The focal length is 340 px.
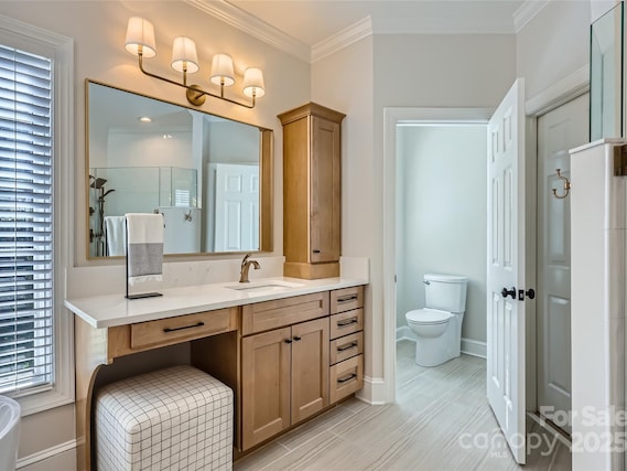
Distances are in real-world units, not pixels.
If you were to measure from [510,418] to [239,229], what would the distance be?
6.72ft

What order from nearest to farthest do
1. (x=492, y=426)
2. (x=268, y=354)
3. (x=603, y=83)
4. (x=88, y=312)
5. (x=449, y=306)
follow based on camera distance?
(x=603, y=83) → (x=88, y=312) → (x=268, y=354) → (x=492, y=426) → (x=449, y=306)

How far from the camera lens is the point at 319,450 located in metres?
2.00

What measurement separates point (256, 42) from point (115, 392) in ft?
8.12

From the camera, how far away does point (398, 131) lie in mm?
4072

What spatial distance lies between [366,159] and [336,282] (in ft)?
3.20

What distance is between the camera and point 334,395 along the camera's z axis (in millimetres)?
2351

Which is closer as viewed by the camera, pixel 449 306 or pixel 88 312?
pixel 88 312

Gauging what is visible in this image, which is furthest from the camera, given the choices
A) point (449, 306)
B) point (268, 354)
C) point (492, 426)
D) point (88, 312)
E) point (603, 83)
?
point (449, 306)

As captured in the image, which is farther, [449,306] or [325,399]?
[449,306]

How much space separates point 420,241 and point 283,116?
2.24 meters

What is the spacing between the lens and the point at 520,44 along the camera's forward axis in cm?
255

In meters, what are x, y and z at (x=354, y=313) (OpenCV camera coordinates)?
(0.30, 0.58, 2.56)

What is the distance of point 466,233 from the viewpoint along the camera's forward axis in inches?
148

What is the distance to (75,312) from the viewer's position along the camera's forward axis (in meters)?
1.53

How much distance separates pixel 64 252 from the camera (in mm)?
1683

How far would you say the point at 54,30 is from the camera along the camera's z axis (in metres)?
1.67

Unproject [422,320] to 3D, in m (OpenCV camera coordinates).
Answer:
(1.02, 0.80, 3.28)

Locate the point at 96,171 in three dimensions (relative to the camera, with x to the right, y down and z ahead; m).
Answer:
(-1.17, -0.34, 1.81)

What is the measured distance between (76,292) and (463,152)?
12.0 feet

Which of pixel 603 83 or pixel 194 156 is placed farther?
pixel 194 156

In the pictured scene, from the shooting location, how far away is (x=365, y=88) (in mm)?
2675

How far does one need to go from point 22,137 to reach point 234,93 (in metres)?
1.31
